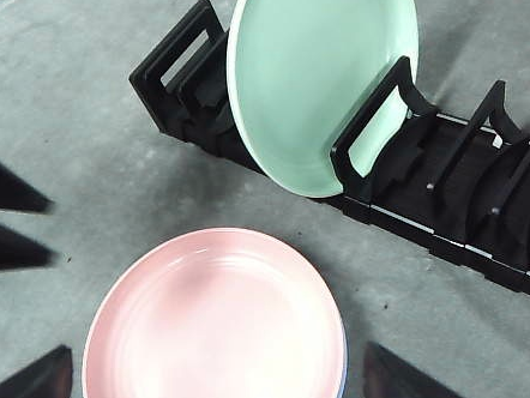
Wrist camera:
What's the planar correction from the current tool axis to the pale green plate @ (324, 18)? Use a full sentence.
In the end effector's frame, pointing the fingers straight at the pale green plate @ (324, 18) calls for a shift of 8.2 cm right and 7.4 cm up.
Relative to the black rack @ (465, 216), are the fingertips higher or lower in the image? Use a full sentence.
The fingertips are lower in the image.
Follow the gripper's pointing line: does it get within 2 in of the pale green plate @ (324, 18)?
No.
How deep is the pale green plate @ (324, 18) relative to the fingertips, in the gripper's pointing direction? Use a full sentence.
In the gripper's forward direction, the gap from the tips to the pale green plate @ (324, 18) measures 34.0 cm.
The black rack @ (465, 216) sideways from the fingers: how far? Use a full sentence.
The off-center distance of the black rack @ (465, 216) from the gripper centerline is 17.9 cm right.
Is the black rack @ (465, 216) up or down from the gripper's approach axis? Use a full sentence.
In the gripper's own frame, pointing straight at the black rack @ (465, 216) requires the gripper to move down.
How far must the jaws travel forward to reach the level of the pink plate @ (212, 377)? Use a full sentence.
The pink plate @ (212, 377) lies ahead of the gripper tips, along the gripper axis, by 24.0 cm.
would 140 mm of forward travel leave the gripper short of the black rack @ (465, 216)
Yes.
